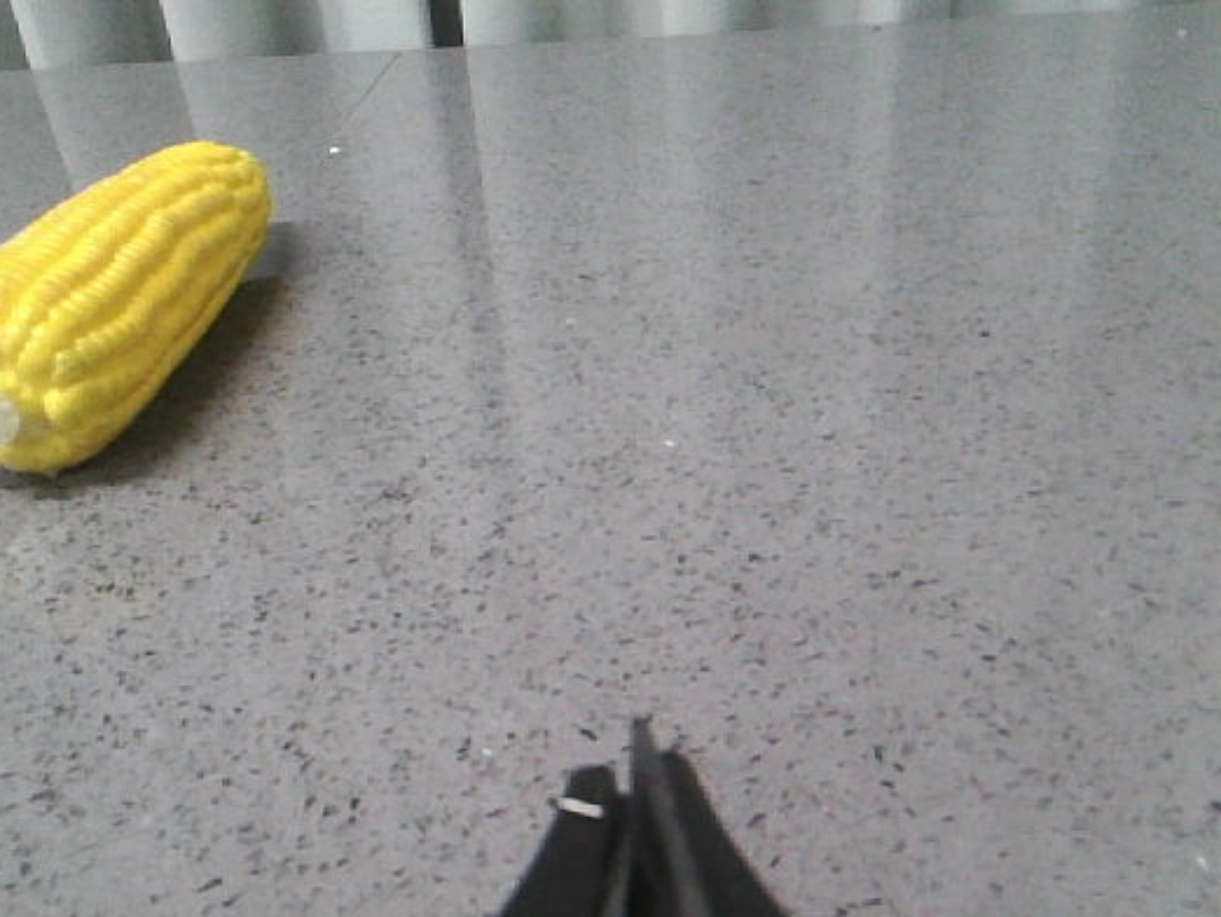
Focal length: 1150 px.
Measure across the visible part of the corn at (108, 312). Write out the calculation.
Real size ≈ 5.5 cm
Endpoints: (38, 218), (163, 384)
Apparent size = √((163 - 38)² + (384 - 218)²) = 208 px
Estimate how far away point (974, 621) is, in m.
0.219
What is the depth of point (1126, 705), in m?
0.198
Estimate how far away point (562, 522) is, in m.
0.255
